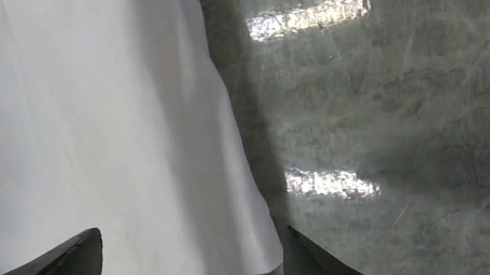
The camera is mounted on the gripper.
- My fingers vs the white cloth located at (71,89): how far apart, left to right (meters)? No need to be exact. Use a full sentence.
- I need to move sideways to line up with the white cloth located at (71,89), and the move is 0.06 m to the left.
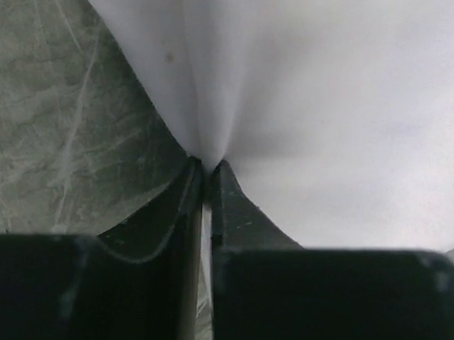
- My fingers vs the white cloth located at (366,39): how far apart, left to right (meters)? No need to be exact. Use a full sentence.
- I need to move sideways to line up with the white cloth located at (366,39), and the move is 0.06 m to the right.
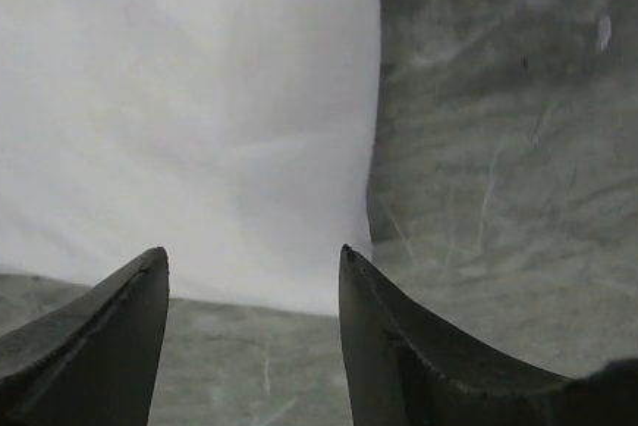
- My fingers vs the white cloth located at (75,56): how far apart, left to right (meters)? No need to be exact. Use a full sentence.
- I need to move sideways to line up with the white cloth located at (75,56), and the move is 0.06 m to the left.
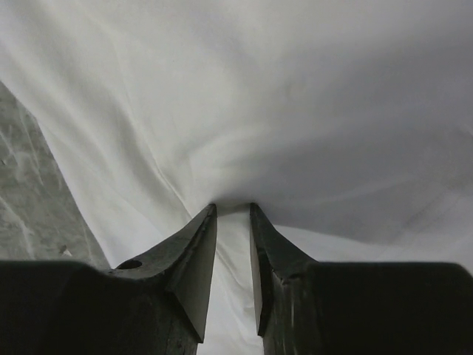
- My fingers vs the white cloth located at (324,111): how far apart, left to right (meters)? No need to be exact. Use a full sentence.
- I need to move sideways to line up with the white cloth located at (324,111), and the move is 0.04 m to the right.
